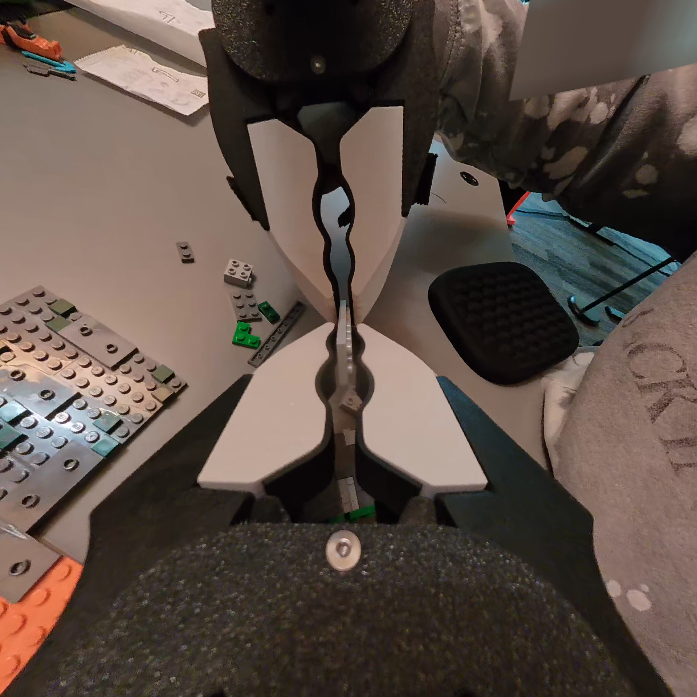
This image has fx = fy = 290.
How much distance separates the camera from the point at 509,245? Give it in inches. 15.9 inches
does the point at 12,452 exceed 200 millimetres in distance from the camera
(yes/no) no
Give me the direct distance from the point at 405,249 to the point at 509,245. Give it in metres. 0.189 metres
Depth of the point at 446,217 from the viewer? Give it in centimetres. 37.8 centimetres
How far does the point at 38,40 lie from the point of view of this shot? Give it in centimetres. 24.8 centimetres
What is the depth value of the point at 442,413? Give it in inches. 3.2 inches
